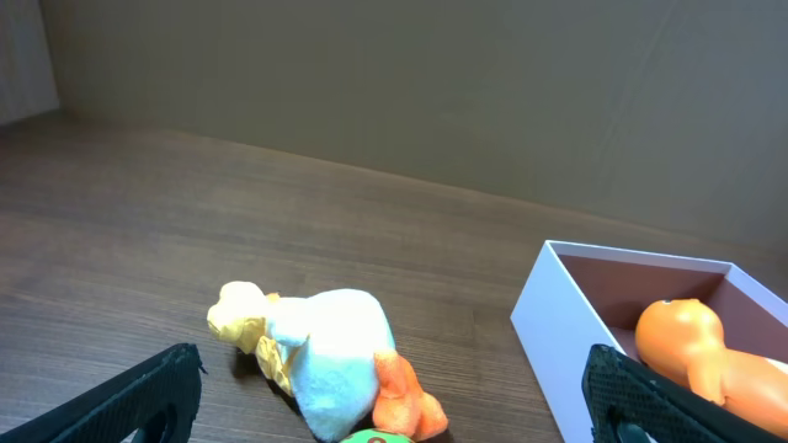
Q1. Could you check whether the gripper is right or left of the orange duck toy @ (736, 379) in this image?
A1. left

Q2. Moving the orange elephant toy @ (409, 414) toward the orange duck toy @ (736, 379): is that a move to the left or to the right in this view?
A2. right

